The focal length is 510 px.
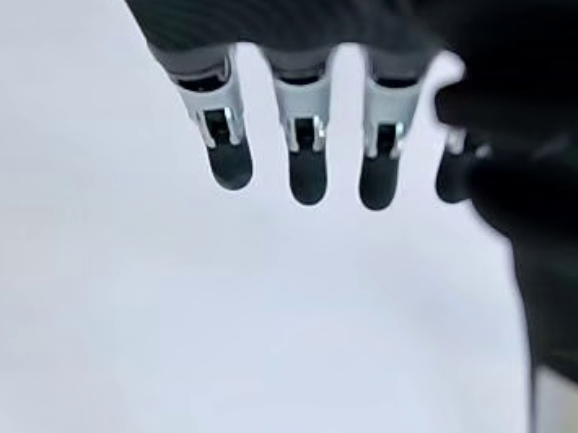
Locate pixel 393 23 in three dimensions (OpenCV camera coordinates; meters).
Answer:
(0.014, -0.025, 0.070)

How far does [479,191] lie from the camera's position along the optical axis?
66mm

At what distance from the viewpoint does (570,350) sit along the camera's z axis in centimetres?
6.0

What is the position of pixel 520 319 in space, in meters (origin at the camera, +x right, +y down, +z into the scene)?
(0.130, 0.058, 0.266)

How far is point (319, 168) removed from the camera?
0.18 metres

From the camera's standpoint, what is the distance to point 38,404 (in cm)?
17.3

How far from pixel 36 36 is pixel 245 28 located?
5.65 inches

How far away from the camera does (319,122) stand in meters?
0.16

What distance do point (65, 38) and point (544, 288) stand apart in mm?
189

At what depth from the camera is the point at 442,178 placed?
0.625 feet

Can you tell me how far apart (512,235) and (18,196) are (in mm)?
167

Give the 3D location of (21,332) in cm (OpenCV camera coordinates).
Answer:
(-8.3, 3.8, 17.6)

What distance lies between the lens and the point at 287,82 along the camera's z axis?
0.474ft

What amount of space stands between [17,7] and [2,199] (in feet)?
0.21

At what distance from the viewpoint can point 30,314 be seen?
178 millimetres

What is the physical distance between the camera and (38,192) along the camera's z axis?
187 millimetres

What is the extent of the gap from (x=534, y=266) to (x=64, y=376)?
0.537 ft

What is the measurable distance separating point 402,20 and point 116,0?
17.1cm
